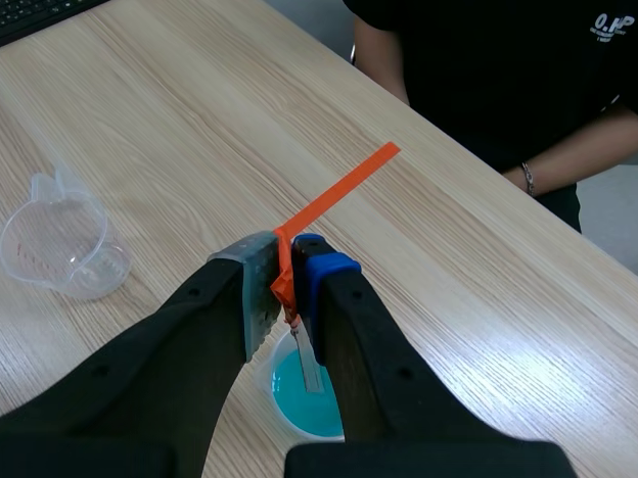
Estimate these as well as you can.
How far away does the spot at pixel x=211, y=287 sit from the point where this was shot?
9.1 centimeters
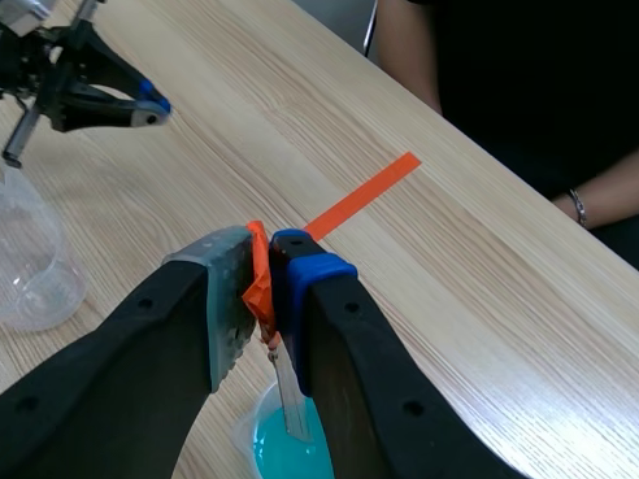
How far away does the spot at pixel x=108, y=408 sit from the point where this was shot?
7.0 centimeters
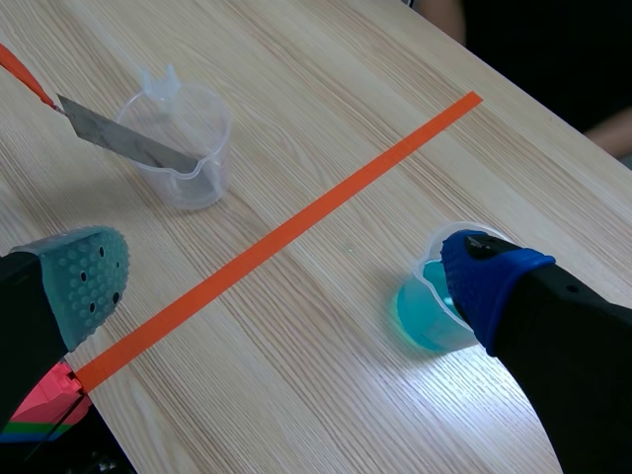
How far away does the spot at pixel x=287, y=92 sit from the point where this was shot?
46.7 centimeters
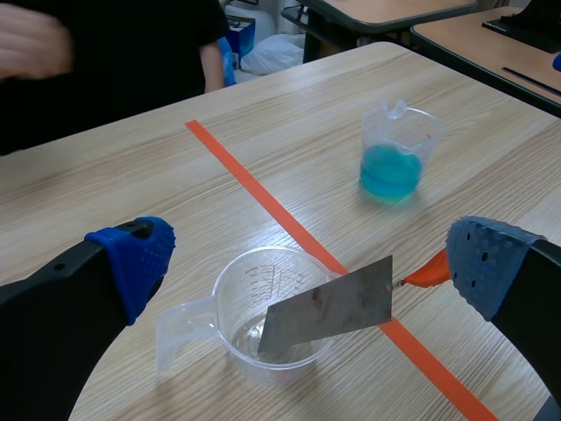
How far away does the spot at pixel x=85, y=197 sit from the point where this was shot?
42.2 centimeters
